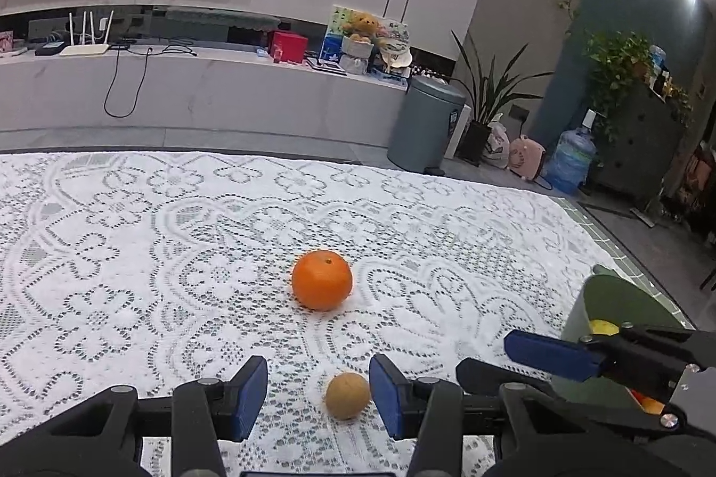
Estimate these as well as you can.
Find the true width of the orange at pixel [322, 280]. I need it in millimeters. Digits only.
43
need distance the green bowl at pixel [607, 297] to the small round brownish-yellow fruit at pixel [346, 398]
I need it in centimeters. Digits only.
26.1
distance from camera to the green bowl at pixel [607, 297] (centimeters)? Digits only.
29.1
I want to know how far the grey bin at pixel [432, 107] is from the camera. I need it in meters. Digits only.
1.489
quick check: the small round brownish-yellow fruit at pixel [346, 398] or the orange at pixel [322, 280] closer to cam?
small round brownish-yellow fruit
